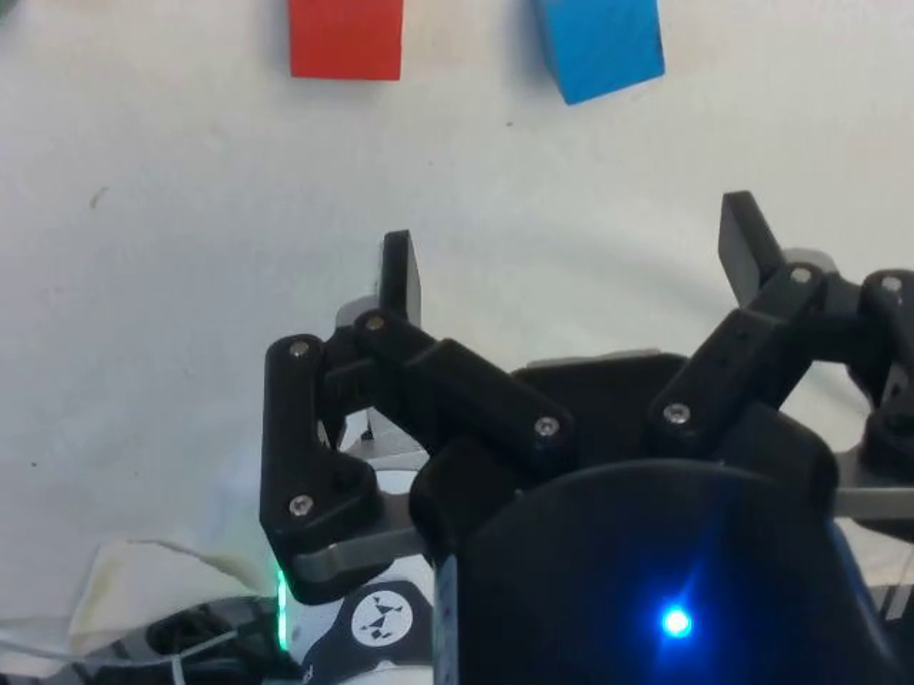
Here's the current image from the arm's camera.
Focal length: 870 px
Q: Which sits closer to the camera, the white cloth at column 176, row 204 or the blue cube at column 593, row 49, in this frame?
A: the blue cube
